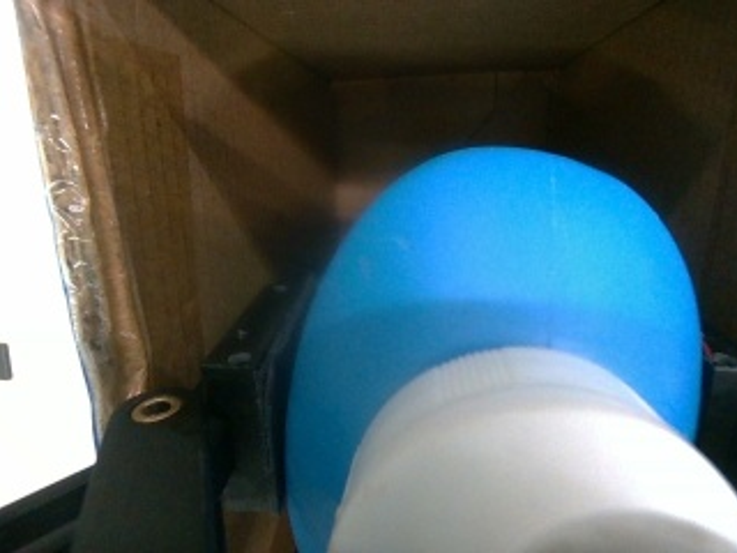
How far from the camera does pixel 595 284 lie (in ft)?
0.205

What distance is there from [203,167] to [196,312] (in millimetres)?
28

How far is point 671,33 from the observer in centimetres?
9.8

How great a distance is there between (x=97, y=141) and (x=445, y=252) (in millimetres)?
46

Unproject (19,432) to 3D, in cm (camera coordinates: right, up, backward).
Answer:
(-19.4, -8.7, -29.3)

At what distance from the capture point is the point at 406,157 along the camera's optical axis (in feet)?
0.707

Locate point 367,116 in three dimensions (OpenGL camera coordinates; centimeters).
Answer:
(0.0, 6.8, -21.4)

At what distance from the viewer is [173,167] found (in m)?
0.082

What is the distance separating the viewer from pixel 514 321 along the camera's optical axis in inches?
2.44

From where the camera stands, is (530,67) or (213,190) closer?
(213,190)

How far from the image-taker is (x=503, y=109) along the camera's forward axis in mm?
206

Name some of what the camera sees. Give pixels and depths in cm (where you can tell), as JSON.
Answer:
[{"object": "white cap", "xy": [542, 461]}, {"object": "blue bottle", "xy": [496, 312], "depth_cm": 6.2}]

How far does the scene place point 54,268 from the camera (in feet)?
0.876

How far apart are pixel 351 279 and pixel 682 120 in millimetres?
75

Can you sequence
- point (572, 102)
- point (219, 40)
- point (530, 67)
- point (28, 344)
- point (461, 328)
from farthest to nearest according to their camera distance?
point (28, 344), point (530, 67), point (572, 102), point (219, 40), point (461, 328)

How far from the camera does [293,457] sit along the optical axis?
0.072 m

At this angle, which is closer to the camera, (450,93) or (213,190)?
(213,190)

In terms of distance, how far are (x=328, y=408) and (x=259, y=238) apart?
0.191ft
